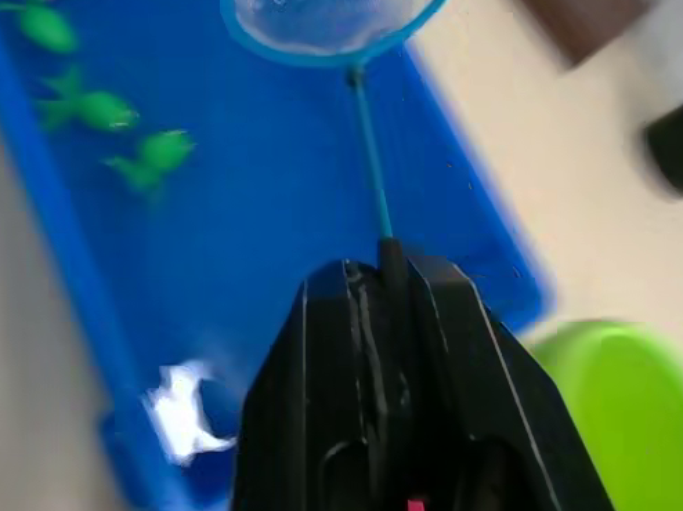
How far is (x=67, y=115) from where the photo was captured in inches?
8.68

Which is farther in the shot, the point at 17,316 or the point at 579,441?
the point at 17,316

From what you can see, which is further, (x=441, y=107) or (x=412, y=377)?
(x=441, y=107)

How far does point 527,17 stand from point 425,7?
38.0cm

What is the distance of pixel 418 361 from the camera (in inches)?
2.68

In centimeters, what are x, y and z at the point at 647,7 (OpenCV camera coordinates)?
(32.1, -26.0, 55.9)

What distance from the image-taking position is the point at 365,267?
8.3 centimetres

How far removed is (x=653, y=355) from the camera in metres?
0.252

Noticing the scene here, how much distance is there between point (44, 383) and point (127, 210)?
0.240 feet

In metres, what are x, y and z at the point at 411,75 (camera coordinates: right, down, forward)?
(0.035, -0.090, 0.270)

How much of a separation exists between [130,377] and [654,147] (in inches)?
20.03

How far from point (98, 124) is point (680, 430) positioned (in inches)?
11.58

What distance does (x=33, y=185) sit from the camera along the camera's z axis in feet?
0.576

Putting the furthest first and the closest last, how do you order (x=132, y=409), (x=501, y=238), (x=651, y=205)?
(x=651, y=205)
(x=501, y=238)
(x=132, y=409)

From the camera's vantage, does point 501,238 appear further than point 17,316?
Yes

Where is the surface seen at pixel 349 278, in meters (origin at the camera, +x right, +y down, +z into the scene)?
(0.001, 0.003, 0.078)

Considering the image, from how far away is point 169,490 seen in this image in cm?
15.9

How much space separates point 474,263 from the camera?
0.853ft

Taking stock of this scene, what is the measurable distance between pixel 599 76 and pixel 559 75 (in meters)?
0.059

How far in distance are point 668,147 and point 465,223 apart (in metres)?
0.340

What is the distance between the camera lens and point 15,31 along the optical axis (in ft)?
0.732

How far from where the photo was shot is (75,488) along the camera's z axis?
0.174 meters

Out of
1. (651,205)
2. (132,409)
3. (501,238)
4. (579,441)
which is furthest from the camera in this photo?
(651,205)
